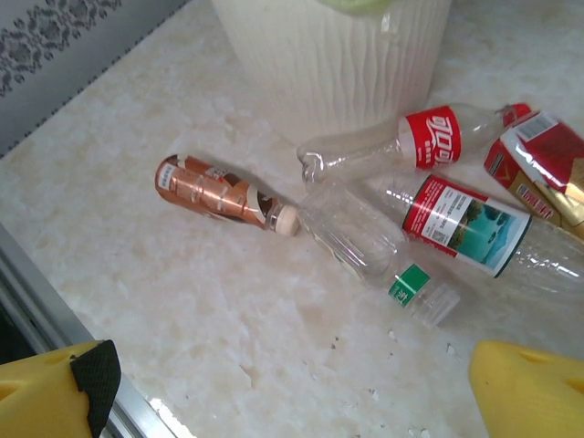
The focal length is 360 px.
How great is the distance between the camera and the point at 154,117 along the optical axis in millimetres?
532

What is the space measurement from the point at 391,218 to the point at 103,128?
17.85 inches

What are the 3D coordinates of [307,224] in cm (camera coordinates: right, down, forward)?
(1.4, 0.2, 35.0)

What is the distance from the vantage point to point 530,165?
12.57 inches

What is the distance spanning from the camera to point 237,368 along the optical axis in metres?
0.343

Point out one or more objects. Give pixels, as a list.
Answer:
- clear green-labelled bottle (372, 244)
- clear red-and-teal-labelled bottle (474, 221)

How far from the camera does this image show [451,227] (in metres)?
0.308

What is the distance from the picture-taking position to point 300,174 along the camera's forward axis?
1.429 feet

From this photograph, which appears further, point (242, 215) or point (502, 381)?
point (242, 215)

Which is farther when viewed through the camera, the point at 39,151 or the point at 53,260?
the point at 39,151

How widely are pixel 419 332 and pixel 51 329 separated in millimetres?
402

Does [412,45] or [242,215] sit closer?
[412,45]

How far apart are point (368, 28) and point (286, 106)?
12.7 cm

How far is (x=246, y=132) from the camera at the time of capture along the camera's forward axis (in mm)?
481

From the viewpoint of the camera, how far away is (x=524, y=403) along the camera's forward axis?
0.241ft

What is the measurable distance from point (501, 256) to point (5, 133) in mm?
750

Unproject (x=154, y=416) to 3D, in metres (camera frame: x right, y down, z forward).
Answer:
(-0.130, 0.184, 0.337)

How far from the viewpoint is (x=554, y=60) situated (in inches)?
17.19
